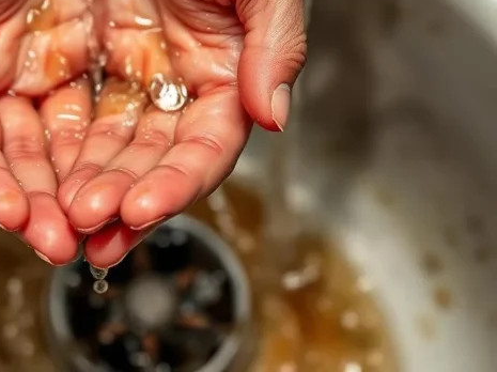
max dimension of the drain strainer: 83 mm
